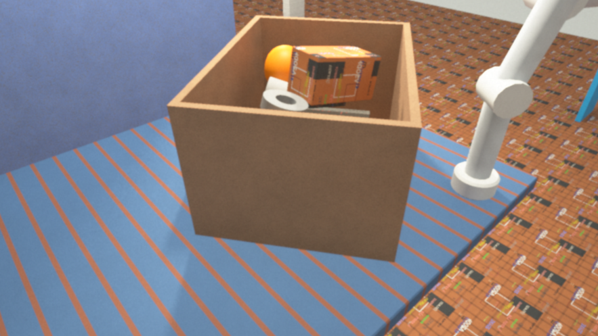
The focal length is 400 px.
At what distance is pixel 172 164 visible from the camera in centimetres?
76.4

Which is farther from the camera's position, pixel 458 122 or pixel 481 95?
pixel 458 122

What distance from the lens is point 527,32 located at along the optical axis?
21.09 inches

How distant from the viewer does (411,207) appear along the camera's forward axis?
661 mm

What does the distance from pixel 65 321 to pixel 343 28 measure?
2.152ft

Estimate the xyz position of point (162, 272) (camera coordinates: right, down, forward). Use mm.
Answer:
(-190, 145, 554)

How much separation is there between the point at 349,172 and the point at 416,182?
0.269 metres

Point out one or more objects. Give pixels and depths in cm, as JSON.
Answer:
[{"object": "box", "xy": [332, 74], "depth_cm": 59.1}]

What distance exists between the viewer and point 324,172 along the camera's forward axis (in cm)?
49.8

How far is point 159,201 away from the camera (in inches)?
26.66

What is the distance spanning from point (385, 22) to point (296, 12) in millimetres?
1458

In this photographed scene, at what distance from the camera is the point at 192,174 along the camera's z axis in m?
0.541

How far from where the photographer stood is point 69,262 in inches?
22.39

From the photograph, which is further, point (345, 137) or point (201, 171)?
point (201, 171)

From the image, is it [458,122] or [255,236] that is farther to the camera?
[458,122]

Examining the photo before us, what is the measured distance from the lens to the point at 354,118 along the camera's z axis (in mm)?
455

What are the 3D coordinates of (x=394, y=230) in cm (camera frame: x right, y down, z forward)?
(12.7, 8.4, 53.2)

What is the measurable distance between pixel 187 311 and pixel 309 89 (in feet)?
1.140
